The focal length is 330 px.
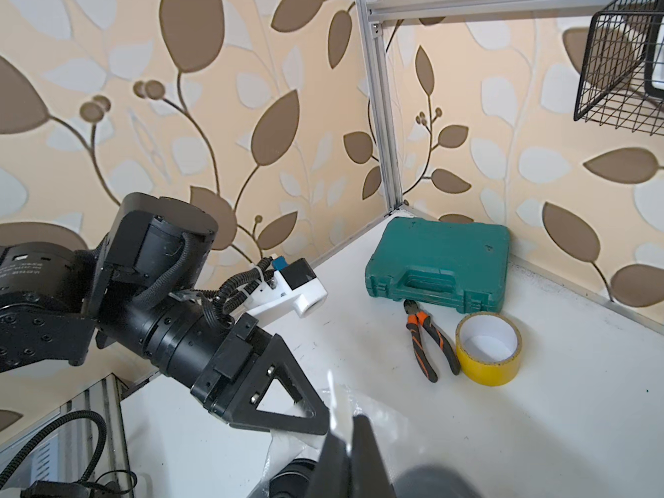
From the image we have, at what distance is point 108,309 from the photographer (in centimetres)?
26.4

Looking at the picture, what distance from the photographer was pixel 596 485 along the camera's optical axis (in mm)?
365

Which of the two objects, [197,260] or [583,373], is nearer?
[197,260]

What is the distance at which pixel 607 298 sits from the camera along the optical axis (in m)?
0.539

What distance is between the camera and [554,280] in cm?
57.9

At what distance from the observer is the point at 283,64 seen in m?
0.621

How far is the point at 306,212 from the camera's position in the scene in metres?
0.779

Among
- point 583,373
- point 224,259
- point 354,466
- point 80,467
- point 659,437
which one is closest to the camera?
point 354,466

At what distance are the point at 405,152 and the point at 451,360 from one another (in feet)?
1.564

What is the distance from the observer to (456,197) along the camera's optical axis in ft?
2.389

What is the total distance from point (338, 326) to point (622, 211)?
1.555 feet

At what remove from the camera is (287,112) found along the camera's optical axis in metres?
0.661

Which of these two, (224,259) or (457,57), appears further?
(224,259)

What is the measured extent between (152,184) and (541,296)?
0.689 metres

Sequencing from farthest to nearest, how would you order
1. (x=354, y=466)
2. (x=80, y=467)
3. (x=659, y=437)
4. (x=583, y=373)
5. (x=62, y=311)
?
(x=80, y=467) → (x=583, y=373) → (x=659, y=437) → (x=62, y=311) → (x=354, y=466)

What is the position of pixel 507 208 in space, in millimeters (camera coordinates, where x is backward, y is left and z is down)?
(-629, -340, -73)

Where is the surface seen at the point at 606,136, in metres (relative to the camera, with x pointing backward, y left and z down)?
(-0.435, -0.373, -0.142)

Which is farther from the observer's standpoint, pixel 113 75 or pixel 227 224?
pixel 227 224

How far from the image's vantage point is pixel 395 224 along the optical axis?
2.353 feet

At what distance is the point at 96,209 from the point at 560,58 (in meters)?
0.714

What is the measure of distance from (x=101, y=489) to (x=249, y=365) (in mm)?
359

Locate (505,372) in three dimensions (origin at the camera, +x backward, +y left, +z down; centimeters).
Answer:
(-45.4, -24.1, 15.9)

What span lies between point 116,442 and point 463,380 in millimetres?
559
